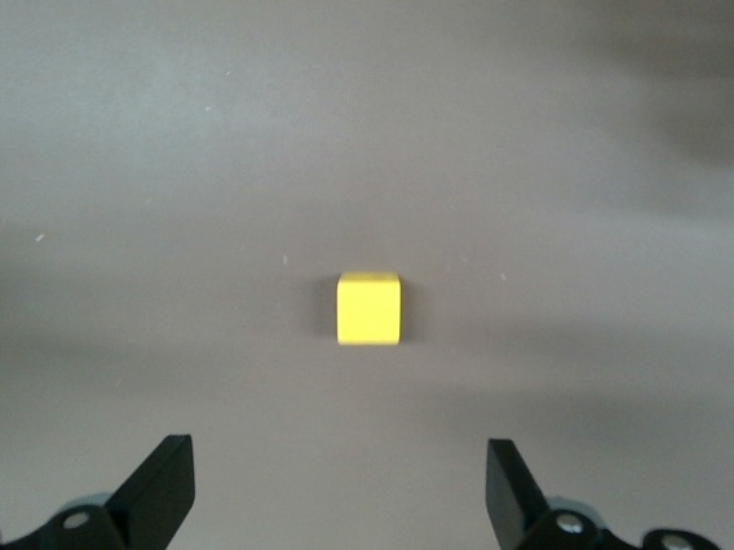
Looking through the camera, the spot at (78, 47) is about 42.2 cm away.
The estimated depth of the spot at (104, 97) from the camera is 42.8 cm.
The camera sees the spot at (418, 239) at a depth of 43.5 cm.
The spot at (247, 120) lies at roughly 42.5 cm from the camera.
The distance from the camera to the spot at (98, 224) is 44.4 cm.
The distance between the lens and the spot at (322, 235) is 43.8 cm.
